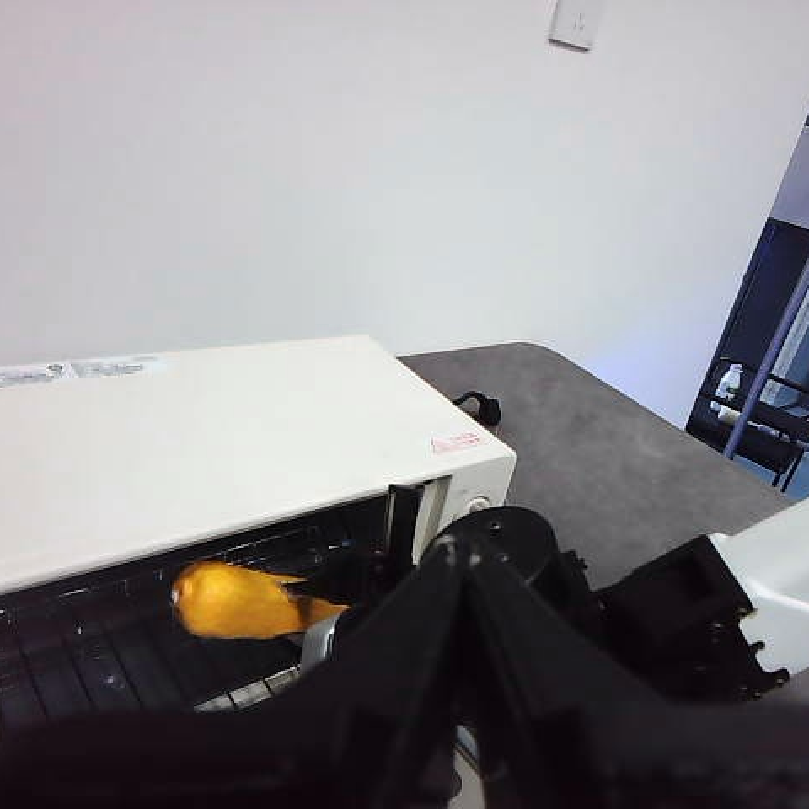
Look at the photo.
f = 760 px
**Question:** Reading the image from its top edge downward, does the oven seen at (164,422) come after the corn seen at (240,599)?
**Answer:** no

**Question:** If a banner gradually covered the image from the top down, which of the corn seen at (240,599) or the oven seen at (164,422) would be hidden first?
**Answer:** the oven

